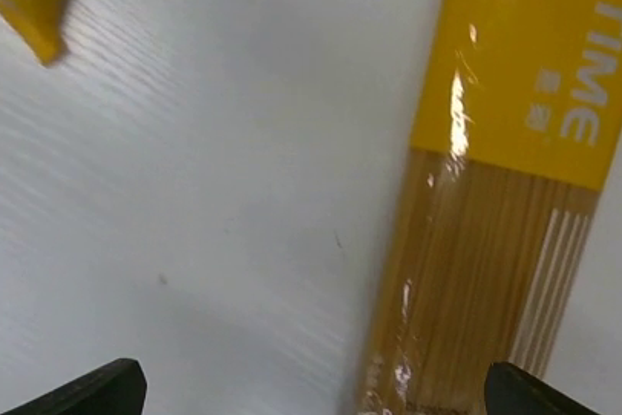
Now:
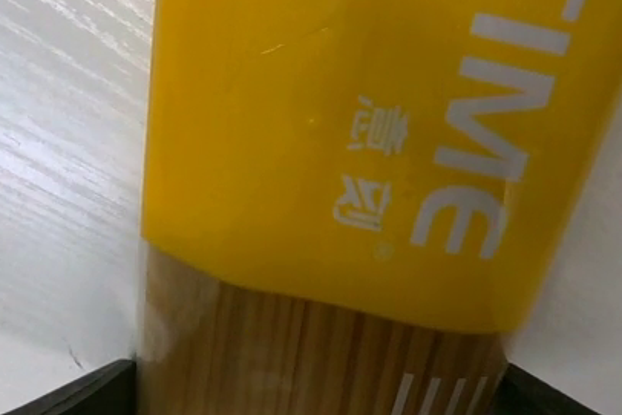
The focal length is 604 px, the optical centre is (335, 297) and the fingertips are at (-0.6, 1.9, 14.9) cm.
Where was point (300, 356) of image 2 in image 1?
[502, 201]
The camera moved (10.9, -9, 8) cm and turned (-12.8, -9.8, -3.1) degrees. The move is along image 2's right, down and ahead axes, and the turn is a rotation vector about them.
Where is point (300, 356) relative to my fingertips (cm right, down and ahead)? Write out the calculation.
Match in image 1: (502, 201)
Lens distortion: small
Without the rotation = (502, 201) rotated by (12.8, 9.8, 3.1) degrees = (645, 56)
Shift in x = 645 − 300 = 345 px
Pixels from centre = 645 − 335 = 310 px
Depth = (focal length × move right − pixels from centre × move ahead) / shift = (604 × 10.9 − 310 × 8) / 345 = (6583.6 − 2480) / 345 = 4103.6 / 345 = 11.9 cm
Right of the camera = (x − centre x) × depth / focal length = (300 − 335) × 11.9 / 604 = -0.7 cm
Down from the camera = (y − centre y) × depth / focal length = (356 − 297) × 11.9 / 604 = 1.2 cm
Offset = (right, down, depth) − fingertips = (-0.7, 1.2, 11.9) − (-0.6, 1.9, 14.9) = (-0.1, -0.7, -3.0) cm
Is that point where the fingertips would close? no
